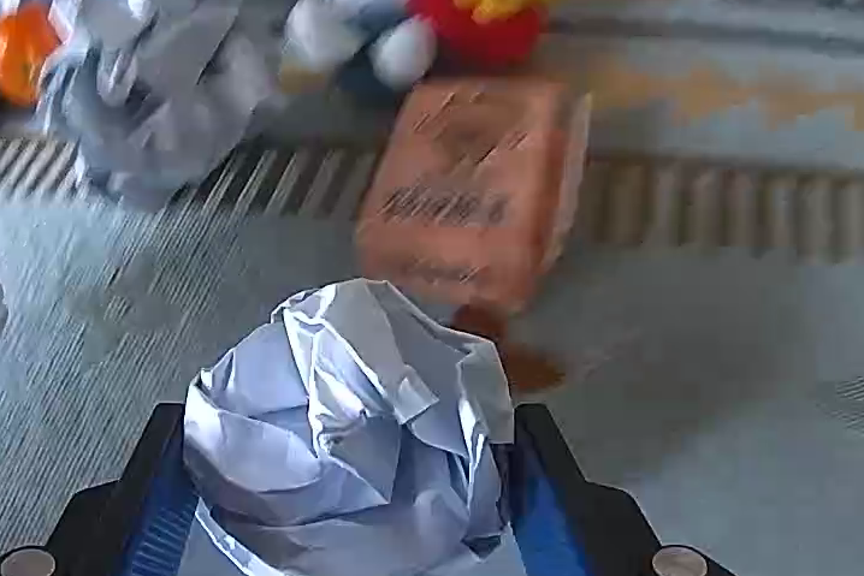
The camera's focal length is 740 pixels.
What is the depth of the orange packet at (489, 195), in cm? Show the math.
Actual size ≈ 5.0 cm
Endpoints: (382, 152), (569, 227)
Apparent size = √((569 - 382)² + (227 - 152)²) = 201 px
Distance from the camera = focal length · actual size / apparent size = 740 · 5.0 / 201 = 18.4 cm
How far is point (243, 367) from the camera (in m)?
0.101
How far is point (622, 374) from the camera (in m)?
0.152
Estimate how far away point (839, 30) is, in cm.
19.8
